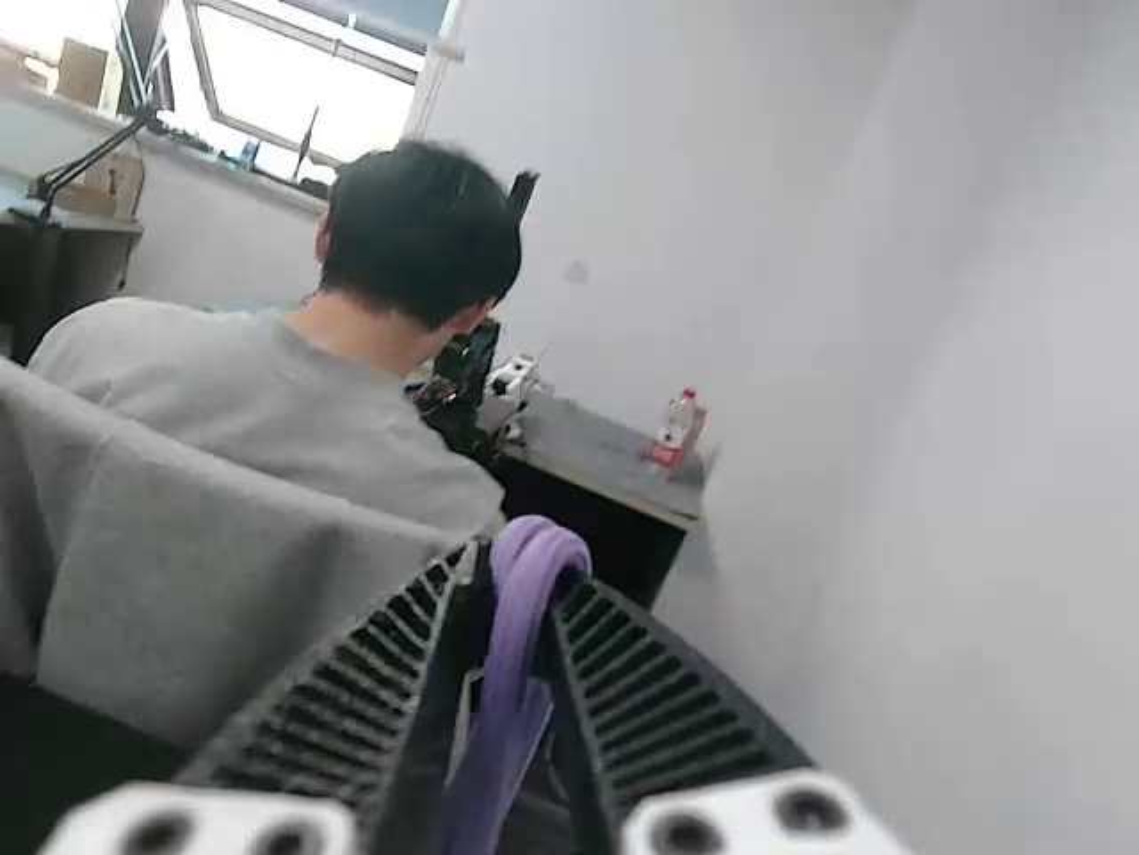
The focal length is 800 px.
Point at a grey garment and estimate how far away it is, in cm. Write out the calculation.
Pixel: (235, 387)
Opposite edges: (68, 317), (487, 474)
Size in the image = sqrt((487 - 68)^2 + (474 - 317)^2) = 447 px
True size: about 40.7 cm
Distance = focal length * true size / size in the image = 800 * 40.7 / 447 = 72.8 cm
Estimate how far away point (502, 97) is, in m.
2.016
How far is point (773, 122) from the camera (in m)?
1.945
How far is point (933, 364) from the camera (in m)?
1.323
